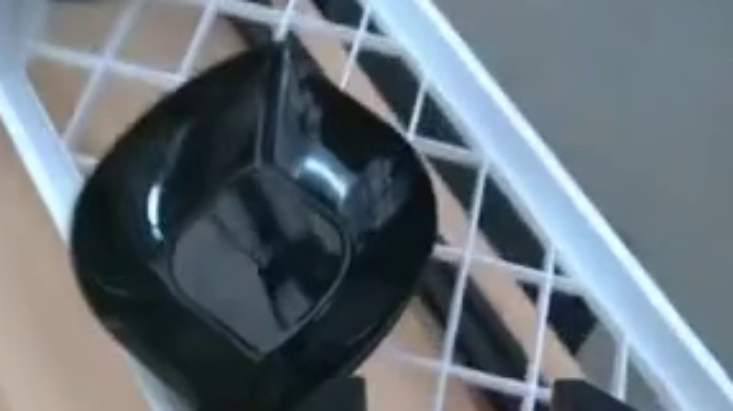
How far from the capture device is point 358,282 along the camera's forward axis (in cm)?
20.0

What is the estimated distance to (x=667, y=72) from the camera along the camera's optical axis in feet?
5.24

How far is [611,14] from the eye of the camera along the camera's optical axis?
1652mm

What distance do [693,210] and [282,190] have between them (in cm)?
138.6

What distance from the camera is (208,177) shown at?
0.690 ft

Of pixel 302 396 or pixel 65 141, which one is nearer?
pixel 302 396

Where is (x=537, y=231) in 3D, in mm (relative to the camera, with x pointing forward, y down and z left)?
(246, 8, -51)

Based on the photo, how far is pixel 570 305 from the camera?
0.24 meters

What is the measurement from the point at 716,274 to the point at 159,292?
137.0 cm

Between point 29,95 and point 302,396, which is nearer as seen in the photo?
point 302,396

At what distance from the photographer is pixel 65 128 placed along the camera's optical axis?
249mm

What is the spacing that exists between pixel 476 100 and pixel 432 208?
59mm

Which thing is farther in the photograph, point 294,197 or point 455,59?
point 455,59

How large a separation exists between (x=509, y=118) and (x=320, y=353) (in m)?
0.10

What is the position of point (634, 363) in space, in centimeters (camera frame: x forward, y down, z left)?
(22.6, 4.4, -7.5)

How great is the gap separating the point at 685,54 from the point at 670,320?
1.53m

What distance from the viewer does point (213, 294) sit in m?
0.19

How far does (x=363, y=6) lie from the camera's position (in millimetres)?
282

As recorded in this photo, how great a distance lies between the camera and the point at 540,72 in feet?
5.13

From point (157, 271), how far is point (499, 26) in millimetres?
1481

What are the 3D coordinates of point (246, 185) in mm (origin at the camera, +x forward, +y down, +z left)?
(209, -5, 30)
